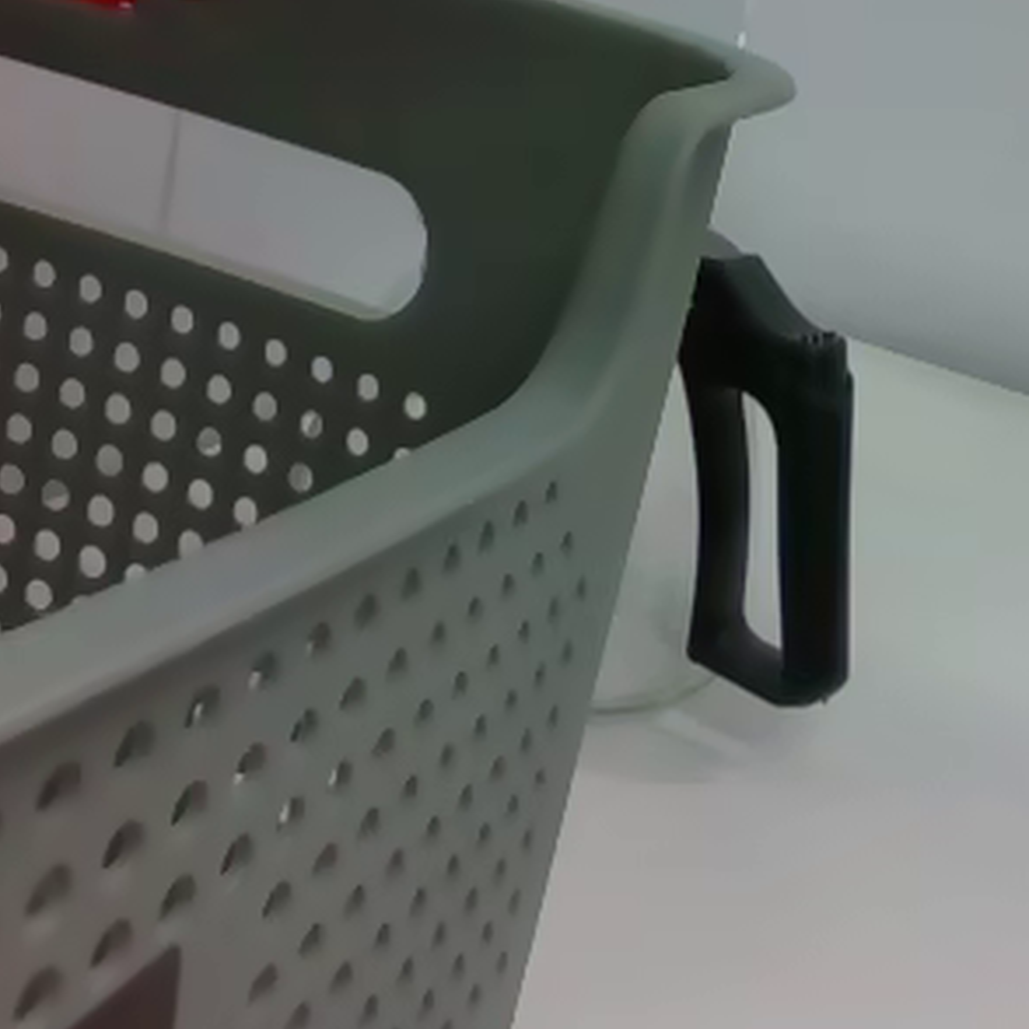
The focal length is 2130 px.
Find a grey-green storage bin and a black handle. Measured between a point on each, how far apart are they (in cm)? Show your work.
Grey-green storage bin: at (26, 834), depth ≈ 18.1 cm
Black handle: at (747, 344), depth ≈ 50.4 cm
Gap in the image plane ≈ 7.2 cm
Depth gap = 50.4 - 18.1 = 32.3 cm
Distance = √(gap in the image plane² + depth gap²) = √(7.2² + 32.3²) = 33.1 cm
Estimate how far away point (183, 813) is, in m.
0.206
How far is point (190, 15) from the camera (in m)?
0.378
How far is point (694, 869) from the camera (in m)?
0.475
